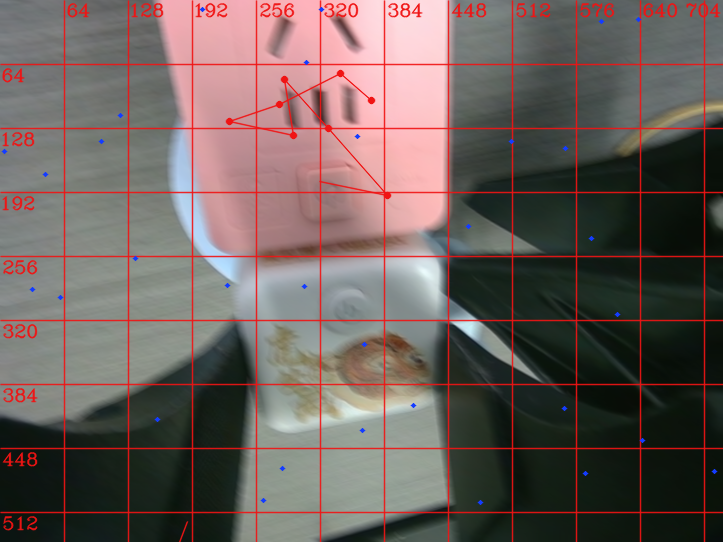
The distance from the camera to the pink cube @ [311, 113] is 3.7 inches.
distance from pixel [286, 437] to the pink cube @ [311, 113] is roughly 8.4 inches
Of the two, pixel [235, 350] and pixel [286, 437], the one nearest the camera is pixel [235, 350].
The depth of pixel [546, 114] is 7.9 inches.
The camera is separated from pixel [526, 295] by 5.5 inches.
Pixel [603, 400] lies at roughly 5.5 inches from the camera.
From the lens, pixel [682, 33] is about 7.8 inches away.
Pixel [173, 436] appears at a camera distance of 2.7 inches.
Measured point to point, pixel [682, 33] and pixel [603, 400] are 6.8 inches apart.
